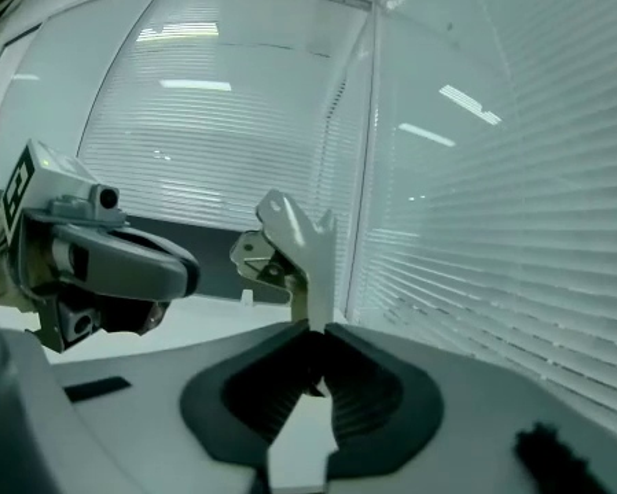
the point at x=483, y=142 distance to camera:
25.4 centimeters
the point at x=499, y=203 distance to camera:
23.6 centimeters
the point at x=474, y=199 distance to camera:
28.4 centimeters
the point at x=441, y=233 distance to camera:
36.6 centimeters
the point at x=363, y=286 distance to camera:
71.5 centimeters
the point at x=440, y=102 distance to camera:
34.4 centimeters
